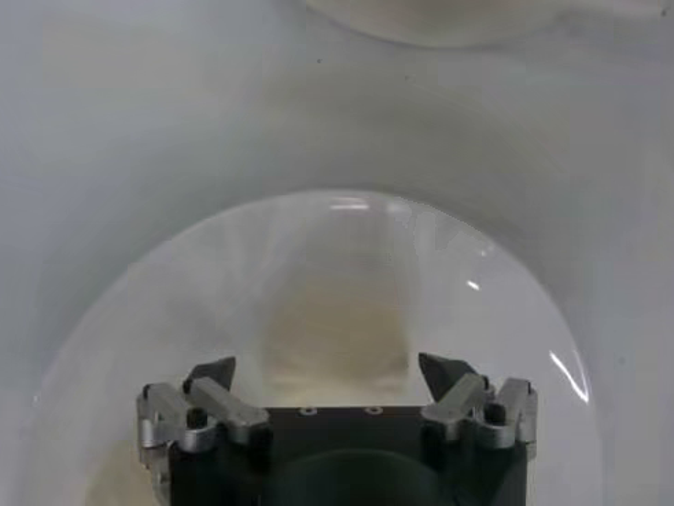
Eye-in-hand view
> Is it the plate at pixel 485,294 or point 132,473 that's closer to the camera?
Going with point 132,473.
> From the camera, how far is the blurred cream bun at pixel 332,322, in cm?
It's 24.7cm away.
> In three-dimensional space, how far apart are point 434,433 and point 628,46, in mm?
Approximately 287mm.
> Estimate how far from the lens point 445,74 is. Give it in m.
Point 445,74 sits about 0.269m away.
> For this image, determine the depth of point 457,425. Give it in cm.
Approximately 15.1cm.
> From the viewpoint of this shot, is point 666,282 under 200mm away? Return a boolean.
false
